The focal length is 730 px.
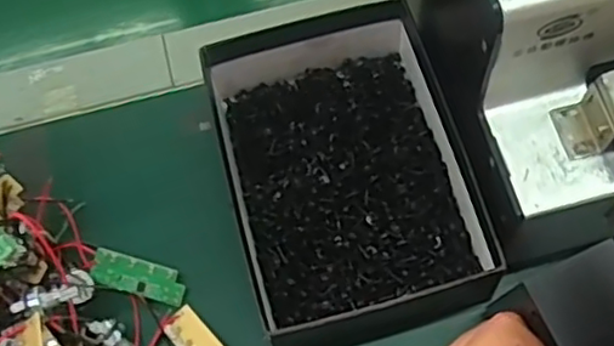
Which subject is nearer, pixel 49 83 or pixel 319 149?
pixel 319 149

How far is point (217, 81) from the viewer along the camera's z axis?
416mm

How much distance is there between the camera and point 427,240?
365 mm

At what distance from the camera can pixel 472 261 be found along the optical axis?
14.29 inches

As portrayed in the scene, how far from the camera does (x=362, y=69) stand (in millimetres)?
417

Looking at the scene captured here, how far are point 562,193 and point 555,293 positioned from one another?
5.6 centimetres

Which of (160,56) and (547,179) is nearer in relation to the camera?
(547,179)

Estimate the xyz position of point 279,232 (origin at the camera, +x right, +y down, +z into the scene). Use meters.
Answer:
(-0.014, 0.030, 0.374)

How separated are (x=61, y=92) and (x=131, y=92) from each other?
0.139ft

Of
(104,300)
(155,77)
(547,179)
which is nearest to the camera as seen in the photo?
(547,179)

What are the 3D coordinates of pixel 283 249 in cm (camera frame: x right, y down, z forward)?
(-1.2, 3.8, 36.8)

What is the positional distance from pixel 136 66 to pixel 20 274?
149 mm

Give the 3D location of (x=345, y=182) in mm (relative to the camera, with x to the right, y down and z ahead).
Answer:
(20, 5, 388)

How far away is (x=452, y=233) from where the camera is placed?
36.8cm

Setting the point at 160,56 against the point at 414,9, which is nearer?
the point at 414,9

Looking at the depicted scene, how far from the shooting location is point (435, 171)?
38.2 cm

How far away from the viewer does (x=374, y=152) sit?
0.39 metres

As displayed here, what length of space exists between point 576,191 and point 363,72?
154 millimetres

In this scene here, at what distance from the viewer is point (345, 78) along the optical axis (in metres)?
0.41

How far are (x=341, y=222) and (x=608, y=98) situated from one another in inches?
5.71

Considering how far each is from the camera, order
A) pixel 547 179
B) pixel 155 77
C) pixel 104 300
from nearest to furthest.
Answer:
1. pixel 547 179
2. pixel 104 300
3. pixel 155 77

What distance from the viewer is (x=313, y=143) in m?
0.40

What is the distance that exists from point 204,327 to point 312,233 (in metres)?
0.07
